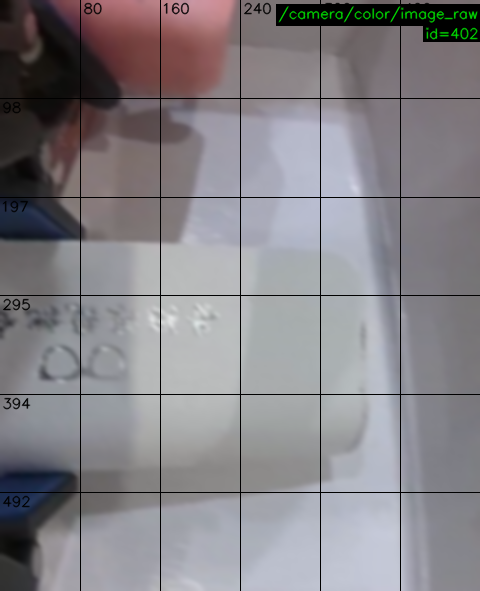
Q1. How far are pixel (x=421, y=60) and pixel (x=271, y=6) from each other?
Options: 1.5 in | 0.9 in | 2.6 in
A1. 2.6 in

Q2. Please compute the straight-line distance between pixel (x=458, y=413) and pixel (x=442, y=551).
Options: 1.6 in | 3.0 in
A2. 1.6 in

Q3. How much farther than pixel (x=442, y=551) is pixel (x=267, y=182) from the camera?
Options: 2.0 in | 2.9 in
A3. 2.0 in

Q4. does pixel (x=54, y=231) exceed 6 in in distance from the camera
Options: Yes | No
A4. No

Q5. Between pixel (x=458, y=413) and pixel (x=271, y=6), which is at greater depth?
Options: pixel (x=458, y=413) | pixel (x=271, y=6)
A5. pixel (x=271, y=6)

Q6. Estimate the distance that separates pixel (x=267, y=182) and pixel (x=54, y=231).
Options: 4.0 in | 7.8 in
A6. 4.0 in

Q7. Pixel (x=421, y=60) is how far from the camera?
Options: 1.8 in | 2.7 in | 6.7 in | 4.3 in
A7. 6.7 in

